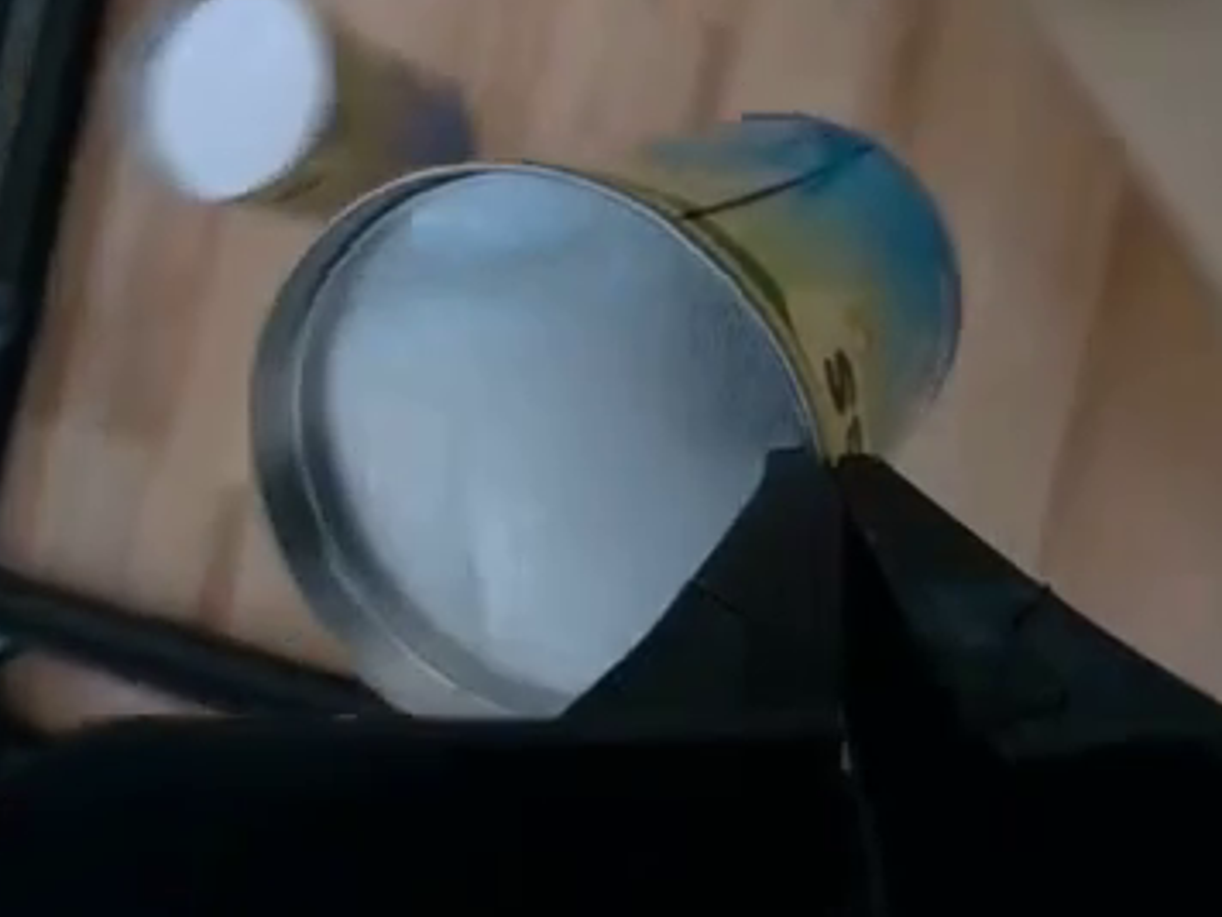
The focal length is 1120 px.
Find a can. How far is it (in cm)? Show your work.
Pixel: (286, 115)
Edges: (237, 202), (342, 33)
Size in the image = sqrt((342 - 237)^2 + (202 - 33)^2) = 199 px
True size ≈ 5.6 cm
Depth = focal length * true size / size in the image = 1120 * 5.6 / 199 = 31.5 cm
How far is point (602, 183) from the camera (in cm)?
11.5
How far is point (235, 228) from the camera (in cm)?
42.1
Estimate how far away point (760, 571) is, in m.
0.078
